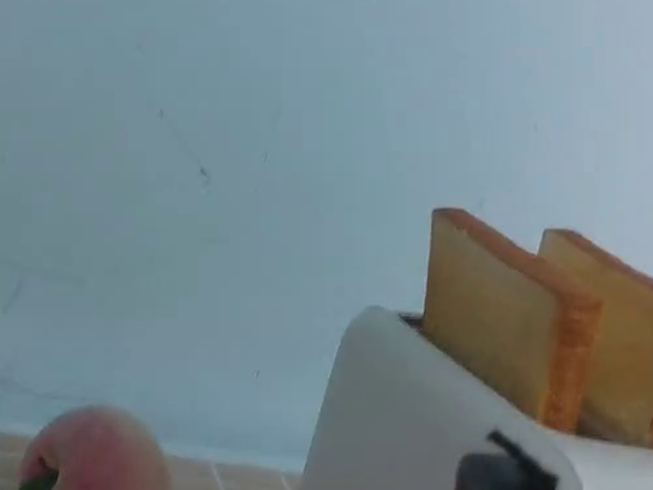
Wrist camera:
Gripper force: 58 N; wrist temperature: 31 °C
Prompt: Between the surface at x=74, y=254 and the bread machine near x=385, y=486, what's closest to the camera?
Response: the bread machine near x=385, y=486

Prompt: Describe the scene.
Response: A pale toaster with two slices of bread sticking out of the top stands at the lower right. A pinkish-red, peach-like fruit is partly visible at the lower left. Behind them is a plain, light bluish wall with a few marks on it.

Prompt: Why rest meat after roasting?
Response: Resting lets the juices redistribute so the meat stays moist when cut.

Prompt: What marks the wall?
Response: Small dark specks and faint scuffs

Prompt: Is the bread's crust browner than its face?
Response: Yes, the crust is a darker orange-brown than the face.

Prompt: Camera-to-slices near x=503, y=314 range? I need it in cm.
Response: 47.1 cm

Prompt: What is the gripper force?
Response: The gripper force is 58 N.

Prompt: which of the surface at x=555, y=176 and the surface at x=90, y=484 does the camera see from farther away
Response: the surface at x=555, y=176

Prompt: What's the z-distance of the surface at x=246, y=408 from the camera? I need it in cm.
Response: 74.5 cm

